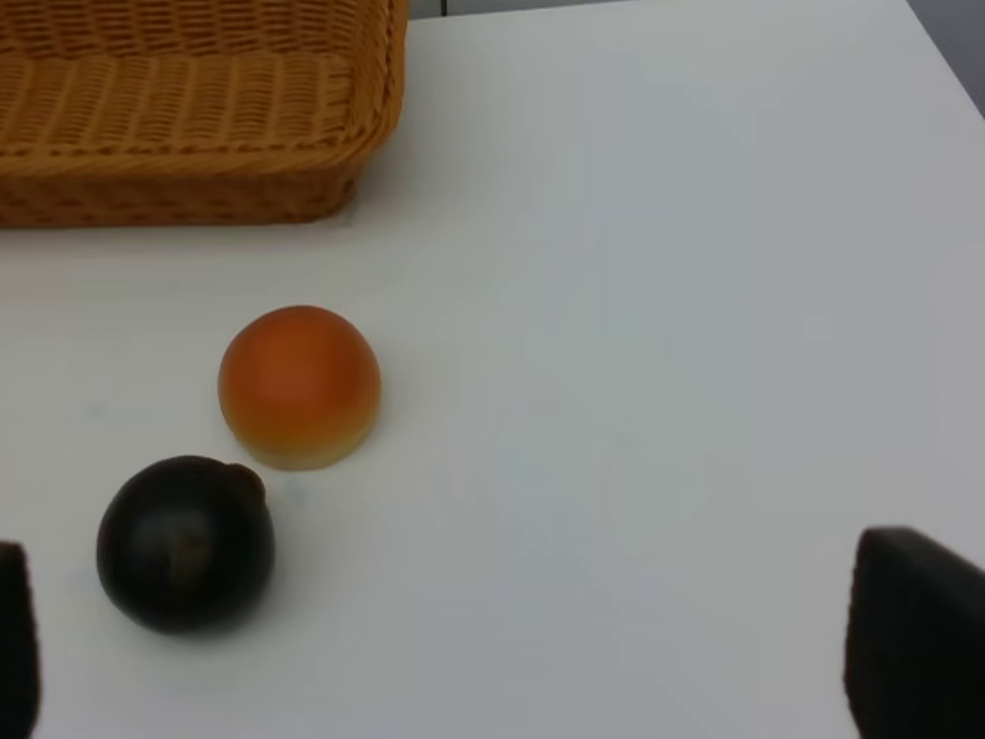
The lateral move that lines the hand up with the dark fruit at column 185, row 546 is 7 centimeters left.
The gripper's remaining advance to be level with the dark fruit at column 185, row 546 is 21 centimeters.
